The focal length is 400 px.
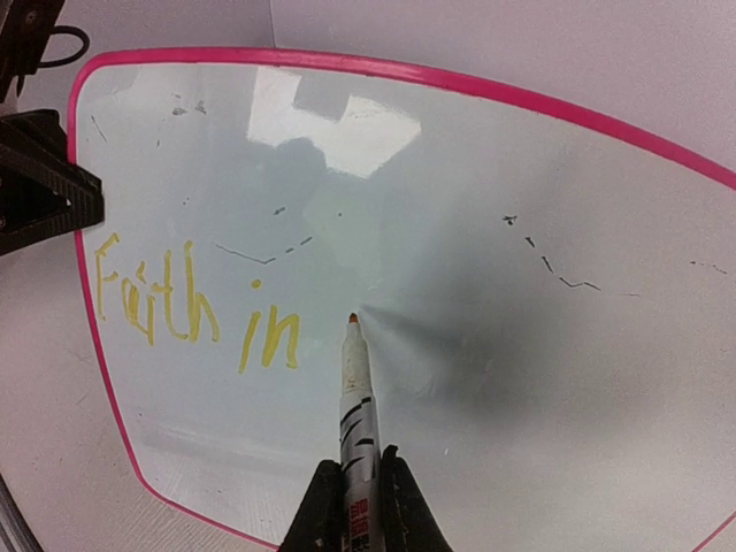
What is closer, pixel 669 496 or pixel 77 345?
pixel 669 496

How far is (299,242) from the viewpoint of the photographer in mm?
134

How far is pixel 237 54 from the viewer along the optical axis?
4.33 inches

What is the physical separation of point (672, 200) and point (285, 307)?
5.61 inches

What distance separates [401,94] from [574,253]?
74 mm

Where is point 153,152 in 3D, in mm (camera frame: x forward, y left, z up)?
(131, 77, 48)

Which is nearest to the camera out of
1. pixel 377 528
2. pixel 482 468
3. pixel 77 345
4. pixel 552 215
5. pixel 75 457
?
pixel 377 528

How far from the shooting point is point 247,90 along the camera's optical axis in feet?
0.38

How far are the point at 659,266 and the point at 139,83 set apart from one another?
0.648ft

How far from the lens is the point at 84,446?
290 millimetres

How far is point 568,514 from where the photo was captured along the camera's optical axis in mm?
169

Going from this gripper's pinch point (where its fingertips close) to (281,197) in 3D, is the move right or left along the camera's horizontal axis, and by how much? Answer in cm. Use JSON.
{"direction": "left", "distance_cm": 2.8}

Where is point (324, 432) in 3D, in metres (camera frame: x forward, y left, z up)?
(0.171, 0.016, -0.070)

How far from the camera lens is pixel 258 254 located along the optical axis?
13.9 cm

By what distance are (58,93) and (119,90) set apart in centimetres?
51.3

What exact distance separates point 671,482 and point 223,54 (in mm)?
284

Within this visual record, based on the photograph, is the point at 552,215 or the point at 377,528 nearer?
the point at 377,528

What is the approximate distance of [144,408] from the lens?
7.78 inches

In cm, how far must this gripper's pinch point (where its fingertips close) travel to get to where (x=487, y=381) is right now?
6.8

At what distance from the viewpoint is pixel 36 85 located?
0.39 m

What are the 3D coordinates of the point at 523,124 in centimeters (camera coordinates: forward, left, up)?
(10.3, -4.8, 4.5)

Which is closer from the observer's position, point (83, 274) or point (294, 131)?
point (294, 131)

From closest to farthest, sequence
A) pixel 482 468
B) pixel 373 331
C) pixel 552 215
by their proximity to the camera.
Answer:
1. pixel 552 215
2. pixel 373 331
3. pixel 482 468

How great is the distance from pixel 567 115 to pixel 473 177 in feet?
0.12

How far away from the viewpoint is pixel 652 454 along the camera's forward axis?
0.14 metres

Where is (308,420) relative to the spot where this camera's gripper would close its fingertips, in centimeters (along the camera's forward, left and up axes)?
(7.6, 2.5, -1.2)

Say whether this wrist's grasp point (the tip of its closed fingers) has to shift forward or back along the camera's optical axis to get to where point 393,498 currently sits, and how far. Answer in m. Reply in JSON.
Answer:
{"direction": "back", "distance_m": 0.018}
